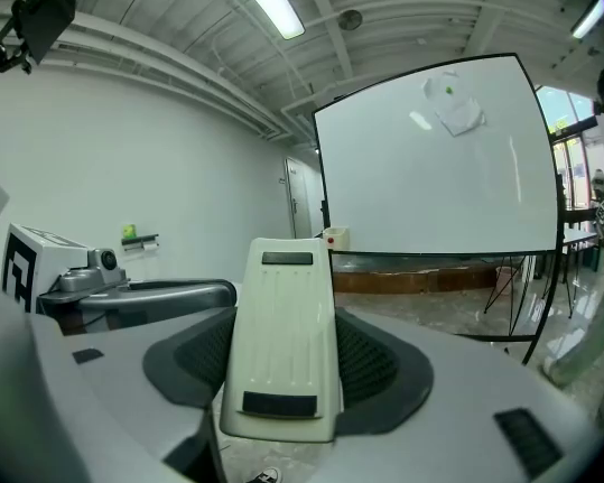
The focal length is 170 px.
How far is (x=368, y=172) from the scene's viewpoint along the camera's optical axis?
810 millimetres

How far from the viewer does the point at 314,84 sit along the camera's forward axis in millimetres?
1831

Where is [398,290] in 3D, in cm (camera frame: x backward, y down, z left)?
(-192.6, 61.0, -116.9)

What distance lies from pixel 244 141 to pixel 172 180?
138.8 cm

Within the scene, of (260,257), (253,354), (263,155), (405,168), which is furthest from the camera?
(263,155)

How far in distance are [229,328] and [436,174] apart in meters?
0.90

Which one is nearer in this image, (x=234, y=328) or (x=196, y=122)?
(x=234, y=328)

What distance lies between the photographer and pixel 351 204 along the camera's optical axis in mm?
910

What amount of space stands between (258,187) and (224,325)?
8.857 ft

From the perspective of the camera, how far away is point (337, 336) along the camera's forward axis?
86 millimetres

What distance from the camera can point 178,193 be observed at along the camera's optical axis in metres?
1.39

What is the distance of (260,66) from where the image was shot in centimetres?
134.7

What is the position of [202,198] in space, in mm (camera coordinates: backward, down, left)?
(-1650, -460, 1105)

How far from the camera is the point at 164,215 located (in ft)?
4.14

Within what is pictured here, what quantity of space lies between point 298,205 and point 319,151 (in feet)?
9.32

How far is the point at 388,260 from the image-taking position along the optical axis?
2.33 m

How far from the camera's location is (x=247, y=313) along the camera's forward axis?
0.08 metres

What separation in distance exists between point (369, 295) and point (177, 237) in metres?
2.27

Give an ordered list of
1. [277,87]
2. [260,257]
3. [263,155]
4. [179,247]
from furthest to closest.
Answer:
[263,155], [277,87], [179,247], [260,257]

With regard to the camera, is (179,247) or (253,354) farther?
(179,247)

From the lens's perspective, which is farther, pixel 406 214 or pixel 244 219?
pixel 244 219

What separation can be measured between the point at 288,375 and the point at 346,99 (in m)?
1.13

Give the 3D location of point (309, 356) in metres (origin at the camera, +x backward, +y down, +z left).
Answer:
(-0.076, 0.056, -0.005)
